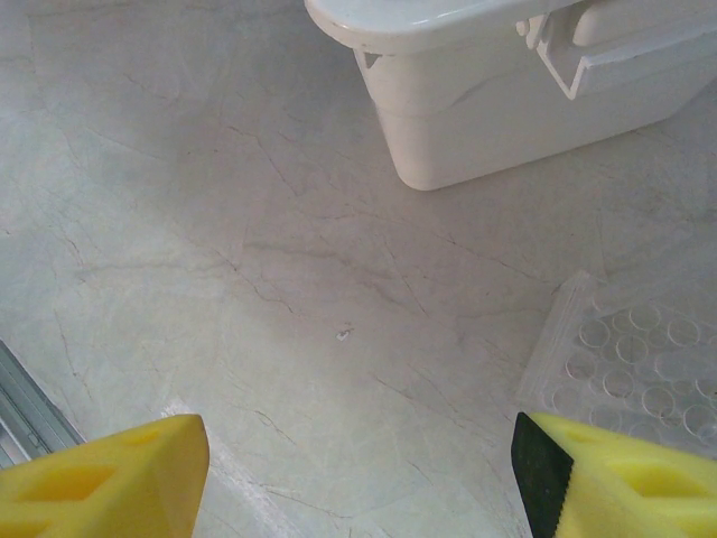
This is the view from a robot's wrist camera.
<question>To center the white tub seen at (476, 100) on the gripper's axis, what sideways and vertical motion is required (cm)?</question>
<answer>5.2 cm to the right; 5.5 cm up</answer>
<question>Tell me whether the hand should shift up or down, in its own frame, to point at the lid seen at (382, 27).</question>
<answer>up</answer>
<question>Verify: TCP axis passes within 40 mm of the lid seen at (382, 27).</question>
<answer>no</answer>
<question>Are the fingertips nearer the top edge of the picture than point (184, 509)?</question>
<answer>yes</answer>
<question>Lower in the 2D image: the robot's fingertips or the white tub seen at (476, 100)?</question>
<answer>the robot's fingertips</answer>
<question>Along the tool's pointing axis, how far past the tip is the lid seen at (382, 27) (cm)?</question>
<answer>7.7 cm</answer>
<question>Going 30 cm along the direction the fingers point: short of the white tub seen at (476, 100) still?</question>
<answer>no</answer>
